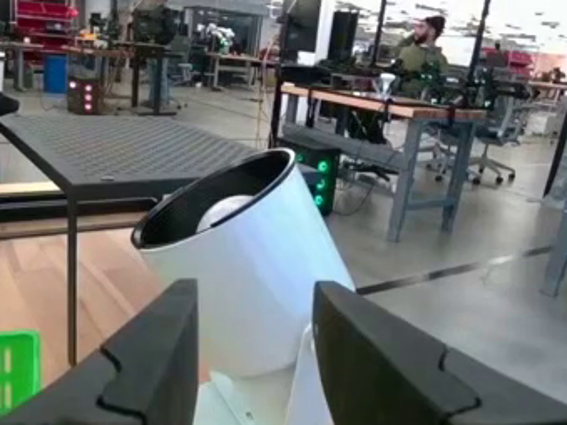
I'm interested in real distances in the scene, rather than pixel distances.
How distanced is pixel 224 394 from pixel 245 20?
5.095 m

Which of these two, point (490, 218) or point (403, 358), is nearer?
point (403, 358)

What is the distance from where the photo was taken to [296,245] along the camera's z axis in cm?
29.3

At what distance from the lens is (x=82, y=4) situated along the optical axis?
4826 mm

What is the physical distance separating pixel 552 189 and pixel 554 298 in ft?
7.587

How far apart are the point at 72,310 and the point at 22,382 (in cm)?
6.5

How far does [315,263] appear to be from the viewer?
30.3cm

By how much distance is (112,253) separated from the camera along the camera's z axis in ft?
2.113

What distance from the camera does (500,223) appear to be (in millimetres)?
4153

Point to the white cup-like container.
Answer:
(240, 315)

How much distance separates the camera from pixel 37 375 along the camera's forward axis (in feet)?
1.030

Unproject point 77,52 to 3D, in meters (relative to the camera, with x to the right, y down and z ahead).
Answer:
(-1.851, -1.439, 4.684)

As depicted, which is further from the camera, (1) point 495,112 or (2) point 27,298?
(1) point 495,112

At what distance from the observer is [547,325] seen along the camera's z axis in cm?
260.7

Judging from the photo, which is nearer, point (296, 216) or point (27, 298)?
point (296, 216)

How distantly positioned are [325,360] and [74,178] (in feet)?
1.054

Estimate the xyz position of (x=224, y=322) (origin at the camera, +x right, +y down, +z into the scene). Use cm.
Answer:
(-3.3, 5.9, 29.5)

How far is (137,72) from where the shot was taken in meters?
4.865
